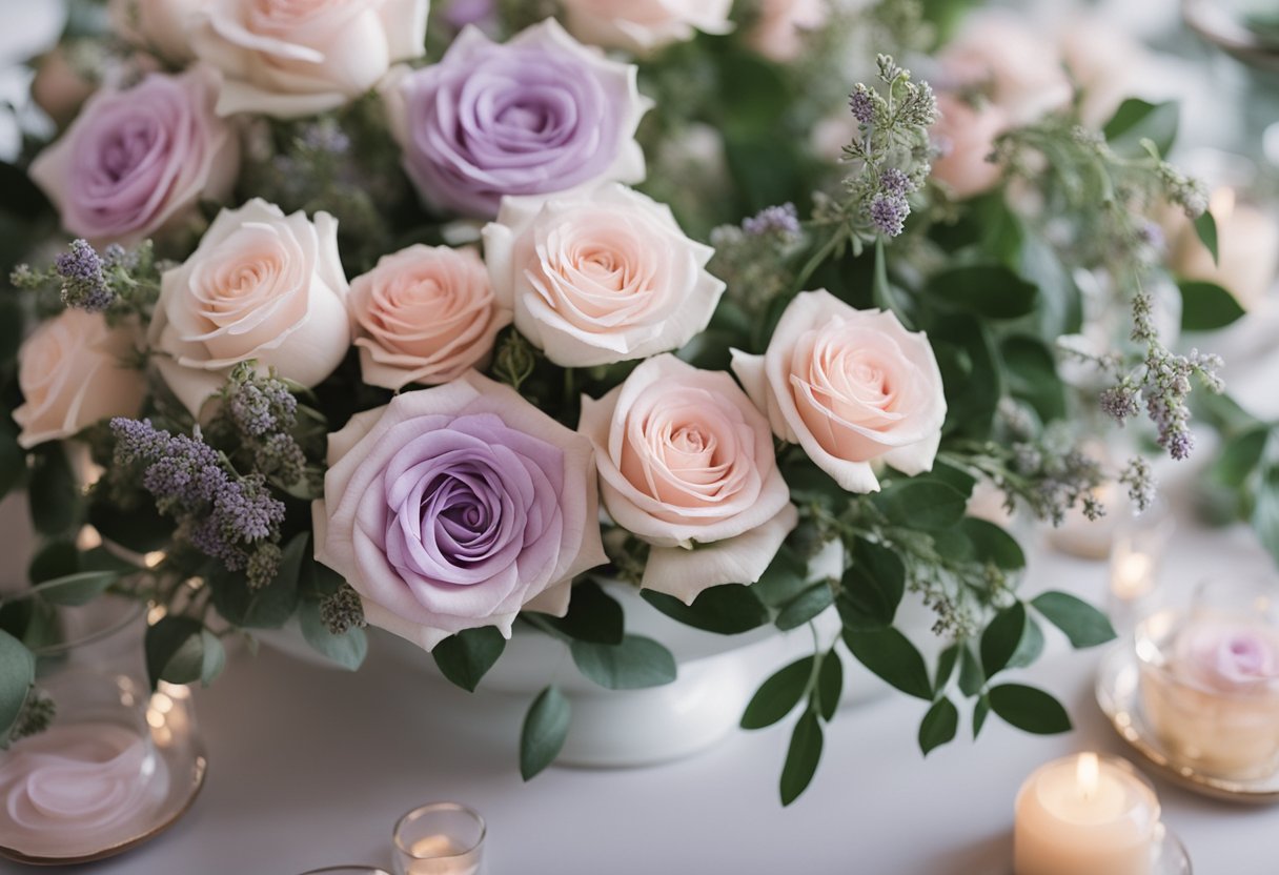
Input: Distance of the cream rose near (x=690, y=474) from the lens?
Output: Approx. 558 mm
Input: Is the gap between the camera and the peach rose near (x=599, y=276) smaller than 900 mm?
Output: Yes
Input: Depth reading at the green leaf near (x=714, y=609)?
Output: Approx. 592 mm
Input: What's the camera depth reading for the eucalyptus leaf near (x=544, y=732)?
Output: Approx. 624 mm
